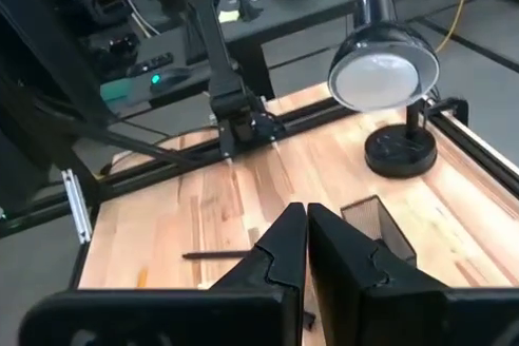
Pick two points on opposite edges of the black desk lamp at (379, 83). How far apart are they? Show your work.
Actual span ≈ 12.2 cm
Opposite edges: (328, 82), (433, 85)
Apparent span = √((433 - 328)² + (85 - 82)²) = 105 px
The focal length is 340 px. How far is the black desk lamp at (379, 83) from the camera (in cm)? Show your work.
Depth = focal length · actual span / apparent span = 340 · 12.2 / 105 = 39.5 cm
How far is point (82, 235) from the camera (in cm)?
68.5
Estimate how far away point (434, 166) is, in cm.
60.3
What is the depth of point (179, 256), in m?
0.59
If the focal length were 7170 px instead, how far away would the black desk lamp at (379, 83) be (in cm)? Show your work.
Depth = focal length · actual span / apparent span = 7170 · 12.2 / 105 = 833.1 cm
